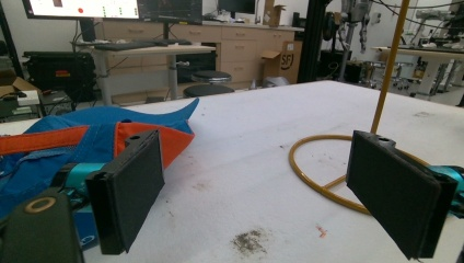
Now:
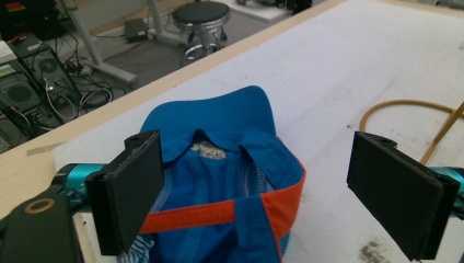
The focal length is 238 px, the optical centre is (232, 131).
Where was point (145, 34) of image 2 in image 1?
hidden
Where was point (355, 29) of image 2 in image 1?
[321, 95]
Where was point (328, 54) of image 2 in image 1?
[289, 105]
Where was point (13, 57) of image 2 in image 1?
[36, 102]
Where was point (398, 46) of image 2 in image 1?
[357, 108]
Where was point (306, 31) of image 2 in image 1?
[277, 91]
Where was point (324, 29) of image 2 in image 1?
[293, 92]
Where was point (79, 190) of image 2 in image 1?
on the gripper
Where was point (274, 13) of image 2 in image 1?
hidden
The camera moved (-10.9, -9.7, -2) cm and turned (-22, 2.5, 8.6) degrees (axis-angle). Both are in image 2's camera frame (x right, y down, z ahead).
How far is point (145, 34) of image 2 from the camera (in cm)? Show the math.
Match in image 1: hidden, so can't triangulate
Estimated depth ≈ 197.2 cm
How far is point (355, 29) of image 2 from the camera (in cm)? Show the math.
Match in image 1: (321, 95)
Lens distortion: small
Corrected for the turn = (321, 95) rotated by (22, -2.5, -8.6) degrees = (308, -23)
Parallax in y = -23 - 29 = -52 px
Pixels from centre = -23 - 131 = -154 px
Depth = (focal length * move down - pixels from centre * move ahead) / parallax = (238 * (-9.7) - (-154) * (-2)) / (-52) = (-2308.6 - 308) / (-52) = -2616.6 / (-52) = 50.3 cm
